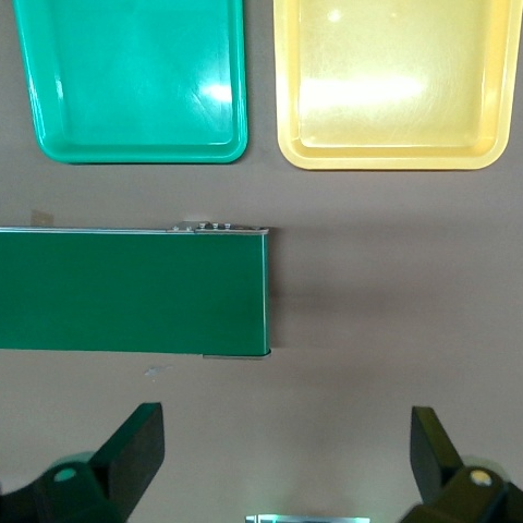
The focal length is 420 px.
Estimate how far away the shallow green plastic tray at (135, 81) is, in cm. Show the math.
Actual size ≈ 25.3 cm
Edges: (26, 81), (244, 81)
Size in the image = 244 − 26 = 218 px
Distance from the camera = focal length × actual size ÷ size in the image = 420 × 25.3 ÷ 218 = 48.7 cm
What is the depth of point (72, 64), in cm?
49.6
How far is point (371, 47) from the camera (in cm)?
48.1
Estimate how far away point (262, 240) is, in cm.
48.0
